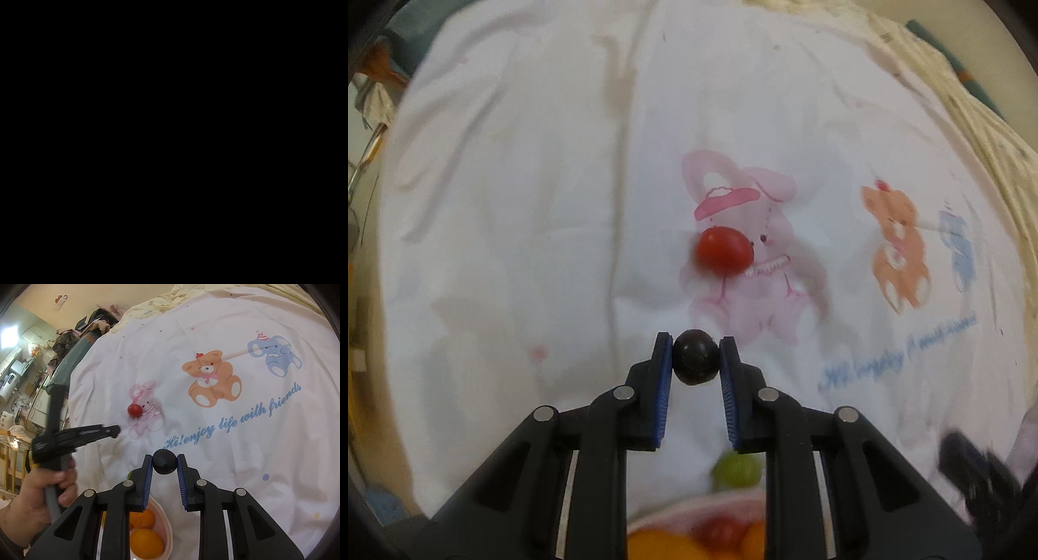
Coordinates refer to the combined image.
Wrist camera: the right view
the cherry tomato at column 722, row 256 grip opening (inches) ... 1.6
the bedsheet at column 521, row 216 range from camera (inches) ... 5.9
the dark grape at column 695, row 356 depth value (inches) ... 4.4
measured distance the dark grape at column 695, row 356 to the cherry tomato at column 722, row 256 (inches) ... 3.1
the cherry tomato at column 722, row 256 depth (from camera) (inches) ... 6.8
